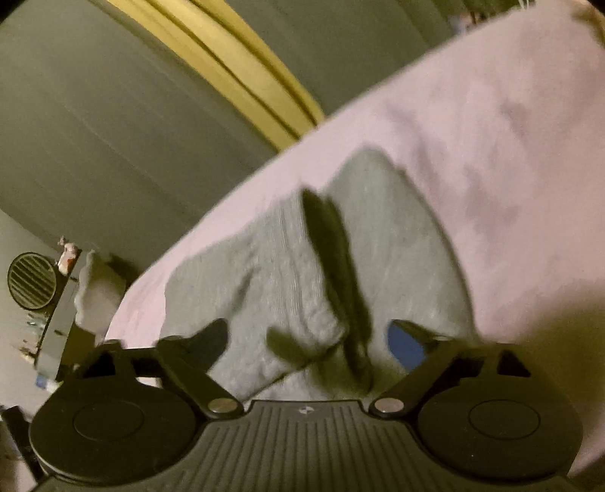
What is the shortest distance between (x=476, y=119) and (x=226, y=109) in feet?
3.600

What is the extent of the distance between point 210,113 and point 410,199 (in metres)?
1.141

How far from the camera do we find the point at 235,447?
1.74 inches

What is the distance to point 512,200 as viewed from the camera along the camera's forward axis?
16.8 cm

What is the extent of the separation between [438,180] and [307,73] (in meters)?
1.033

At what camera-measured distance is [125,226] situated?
151.9 cm

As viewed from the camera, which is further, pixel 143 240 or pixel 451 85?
pixel 143 240

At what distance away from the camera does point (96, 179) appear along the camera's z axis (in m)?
1.224

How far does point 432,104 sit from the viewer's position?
28.3 cm

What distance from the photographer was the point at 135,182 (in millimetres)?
1283

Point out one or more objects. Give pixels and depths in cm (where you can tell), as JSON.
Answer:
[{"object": "pants", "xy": [397, 235]}, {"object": "dark band", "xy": [333, 257]}, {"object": "white cloth", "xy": [95, 288], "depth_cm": 141.6}]

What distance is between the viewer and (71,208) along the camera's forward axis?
1359 mm

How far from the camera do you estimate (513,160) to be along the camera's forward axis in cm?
17.8

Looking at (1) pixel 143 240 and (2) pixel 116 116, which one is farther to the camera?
(1) pixel 143 240

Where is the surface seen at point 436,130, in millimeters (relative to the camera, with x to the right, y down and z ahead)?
(140, -138, 257)

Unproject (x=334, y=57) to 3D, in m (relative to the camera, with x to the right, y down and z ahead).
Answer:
(0.115, -0.818, 0.927)

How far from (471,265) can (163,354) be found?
190 millimetres

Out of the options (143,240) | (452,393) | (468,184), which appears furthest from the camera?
(143,240)
